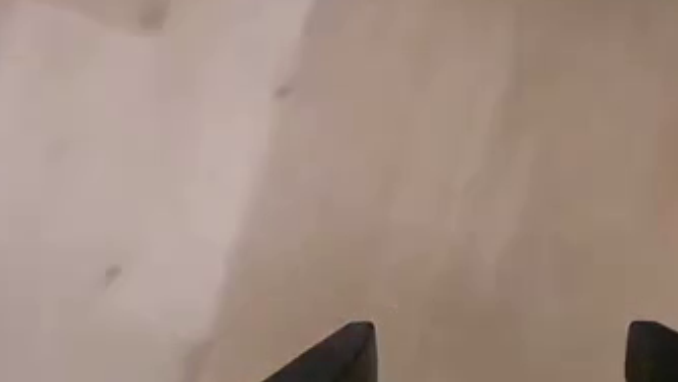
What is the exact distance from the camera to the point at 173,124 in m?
0.241

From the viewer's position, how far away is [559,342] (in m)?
0.235

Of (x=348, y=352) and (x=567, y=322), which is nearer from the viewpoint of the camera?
(x=348, y=352)

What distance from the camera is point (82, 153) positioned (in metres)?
0.239

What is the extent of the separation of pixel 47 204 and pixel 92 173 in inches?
0.69

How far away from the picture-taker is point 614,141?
0.243 metres

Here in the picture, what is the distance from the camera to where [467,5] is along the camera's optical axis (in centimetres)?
24.8

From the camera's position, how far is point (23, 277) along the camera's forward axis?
0.235 meters

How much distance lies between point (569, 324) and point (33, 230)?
191 mm

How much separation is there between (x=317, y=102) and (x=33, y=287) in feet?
0.375

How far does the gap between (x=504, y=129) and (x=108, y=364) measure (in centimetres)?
16.2

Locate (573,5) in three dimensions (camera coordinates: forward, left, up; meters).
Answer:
(0.249, -0.090, 0.072)

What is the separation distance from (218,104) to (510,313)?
12.9 centimetres

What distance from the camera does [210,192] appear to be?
23.9 centimetres

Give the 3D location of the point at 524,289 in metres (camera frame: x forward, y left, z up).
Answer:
(0.237, -0.069, -0.037)

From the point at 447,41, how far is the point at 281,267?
0.103m

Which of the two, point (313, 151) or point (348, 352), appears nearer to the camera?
point (348, 352)

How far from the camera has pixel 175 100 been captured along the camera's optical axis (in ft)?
0.793

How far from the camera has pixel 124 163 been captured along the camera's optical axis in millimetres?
239

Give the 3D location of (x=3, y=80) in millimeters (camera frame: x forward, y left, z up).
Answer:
(241, 111, 36)

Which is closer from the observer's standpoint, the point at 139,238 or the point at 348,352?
the point at 348,352
